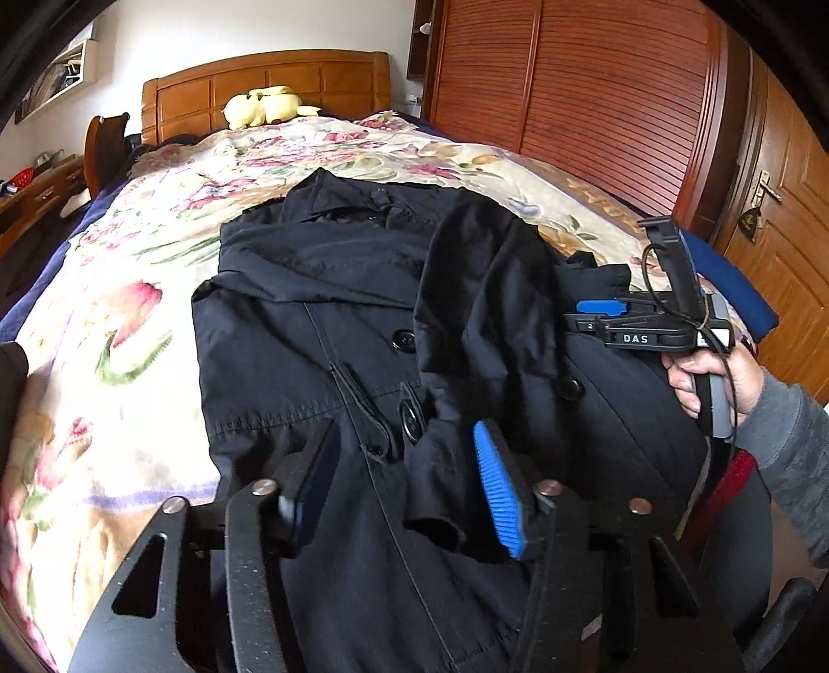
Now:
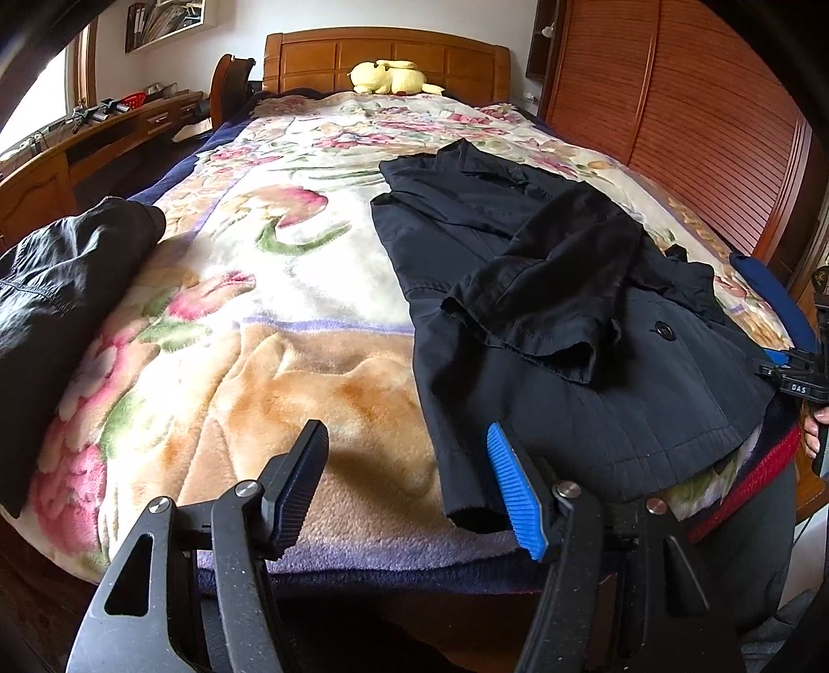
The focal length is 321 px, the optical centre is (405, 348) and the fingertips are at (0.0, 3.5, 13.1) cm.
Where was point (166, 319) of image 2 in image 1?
[36, 488]
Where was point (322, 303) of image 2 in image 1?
[142, 460]
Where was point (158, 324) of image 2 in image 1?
[32, 495]
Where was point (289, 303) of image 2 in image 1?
[116, 464]
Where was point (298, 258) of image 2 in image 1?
[126, 392]
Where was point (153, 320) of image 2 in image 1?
[29, 489]
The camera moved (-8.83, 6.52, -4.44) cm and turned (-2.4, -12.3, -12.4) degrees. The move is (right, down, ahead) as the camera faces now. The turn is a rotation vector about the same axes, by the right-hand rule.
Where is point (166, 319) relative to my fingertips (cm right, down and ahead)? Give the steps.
Same point in image 1: (36, 488)
Lens distortion: too large to triangulate
Depth by eye ≈ 19.9 cm
Right of the camera ≈ -18.8 cm
Down from the camera ≈ -2.3 cm
From the fingertips = (right, down, depth) − fingertips = (-18.8, -2.3, 19.9) − (0.0, 3.5, 13.1) = (-18.8, -5.8, 6.8) cm
Would the fingertips close on that exact spot? no
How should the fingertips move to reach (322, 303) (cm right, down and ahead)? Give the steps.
Same point in image 1: (142, 460)
Lens distortion: too large to triangulate
Depth by eye ≈ 22.9 cm
Right of the camera ≈ -6.1 cm
Down from the camera ≈ -3.3 cm
From the fingertips = (right, down, depth) − fingertips = (-6.1, -3.3, 22.9) − (0.0, 3.5, 13.1) = (-6.1, -6.8, 9.8) cm
Would the fingertips close on that exact spot? no
